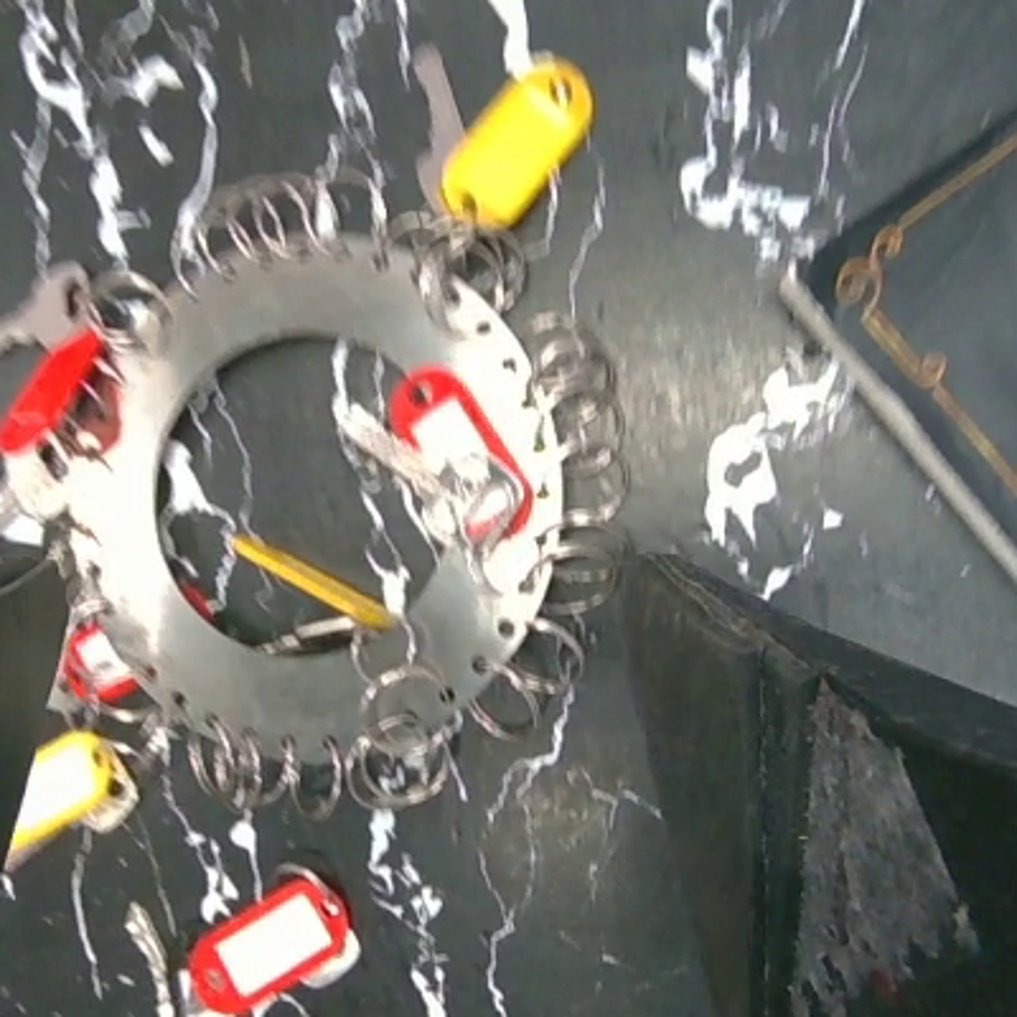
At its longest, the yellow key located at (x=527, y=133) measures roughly 4.8 centimetres.
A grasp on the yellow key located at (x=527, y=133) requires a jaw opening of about 2.4 centimetres.
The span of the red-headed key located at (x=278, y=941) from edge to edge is 2.3 centimetres.
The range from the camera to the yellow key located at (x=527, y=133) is 25.3 centimetres.
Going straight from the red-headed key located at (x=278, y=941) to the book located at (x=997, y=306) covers 23.4 centimetres.
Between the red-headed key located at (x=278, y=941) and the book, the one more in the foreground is the book.
